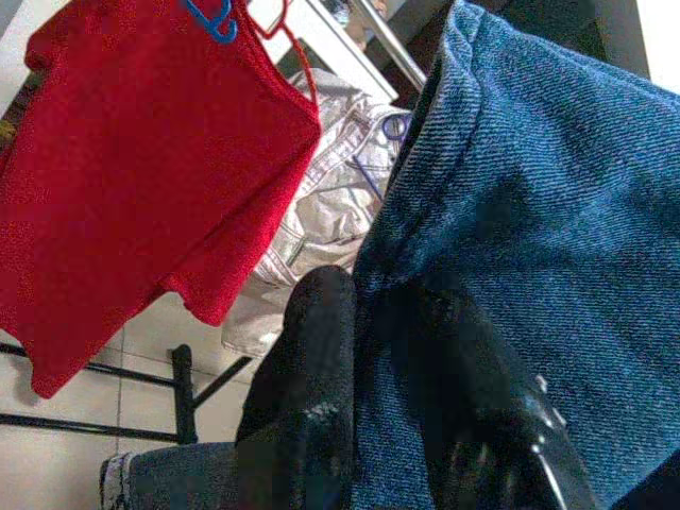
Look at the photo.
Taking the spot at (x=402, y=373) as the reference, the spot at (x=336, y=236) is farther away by sixty-five centimetres.
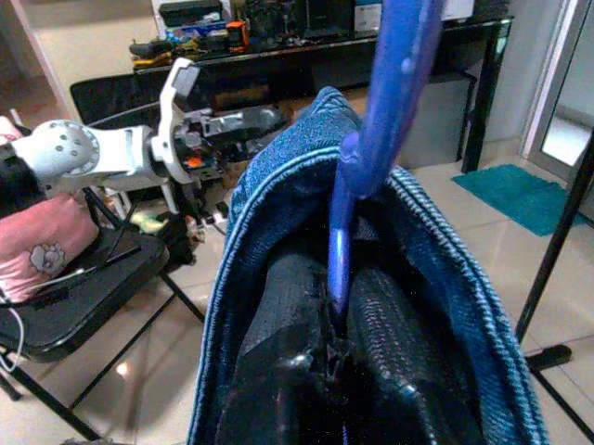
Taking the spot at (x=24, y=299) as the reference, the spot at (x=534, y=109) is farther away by eighty-five centimetres.
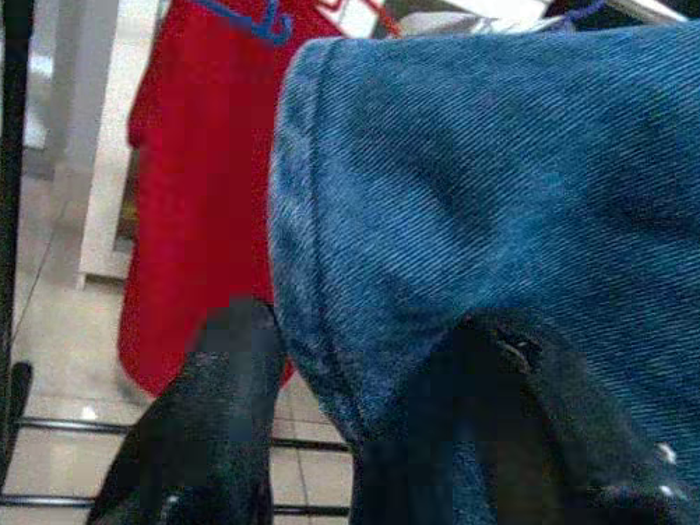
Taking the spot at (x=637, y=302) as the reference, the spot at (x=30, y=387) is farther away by seventy-eight centimetres.
